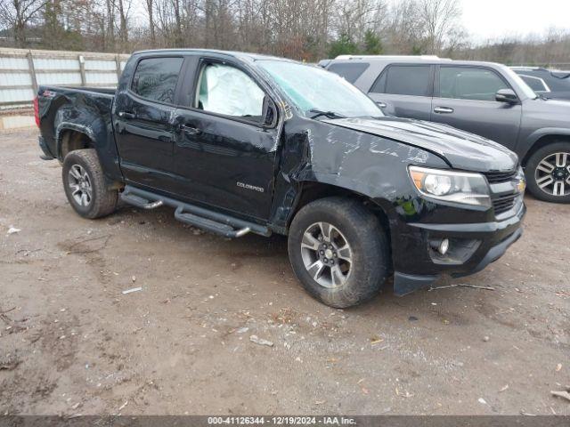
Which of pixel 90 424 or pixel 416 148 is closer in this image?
pixel 90 424

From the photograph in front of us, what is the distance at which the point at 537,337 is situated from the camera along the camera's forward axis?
3.13 meters

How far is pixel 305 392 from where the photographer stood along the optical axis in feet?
8.33

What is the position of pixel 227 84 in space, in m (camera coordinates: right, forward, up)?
(-0.50, 3.88, 1.12)

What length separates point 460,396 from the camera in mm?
2533

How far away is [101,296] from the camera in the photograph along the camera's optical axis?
11.6 feet

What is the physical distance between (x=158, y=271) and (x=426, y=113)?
4684 mm

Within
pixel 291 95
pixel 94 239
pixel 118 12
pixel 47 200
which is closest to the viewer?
pixel 291 95

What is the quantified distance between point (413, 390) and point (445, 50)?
158 feet

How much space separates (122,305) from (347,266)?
5.72 ft

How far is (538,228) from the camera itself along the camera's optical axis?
17.5ft

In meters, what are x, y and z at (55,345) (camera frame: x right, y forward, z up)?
(-1.49, 2.90, -0.86)

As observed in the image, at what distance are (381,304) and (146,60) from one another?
3.32 m

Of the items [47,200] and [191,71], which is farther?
[47,200]

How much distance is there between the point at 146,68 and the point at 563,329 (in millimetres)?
4323

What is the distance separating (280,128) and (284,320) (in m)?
1.45

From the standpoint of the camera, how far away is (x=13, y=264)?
410cm

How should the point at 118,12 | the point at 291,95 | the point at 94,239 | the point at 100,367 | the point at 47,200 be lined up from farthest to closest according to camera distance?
the point at 118,12, the point at 47,200, the point at 94,239, the point at 291,95, the point at 100,367

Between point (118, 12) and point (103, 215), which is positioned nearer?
point (103, 215)

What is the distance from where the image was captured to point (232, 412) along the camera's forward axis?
238cm

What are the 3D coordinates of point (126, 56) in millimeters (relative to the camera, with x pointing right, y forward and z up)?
(-6716, 18812, 6640)

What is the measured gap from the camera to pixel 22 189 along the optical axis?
6.62m

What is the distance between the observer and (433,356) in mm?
2895
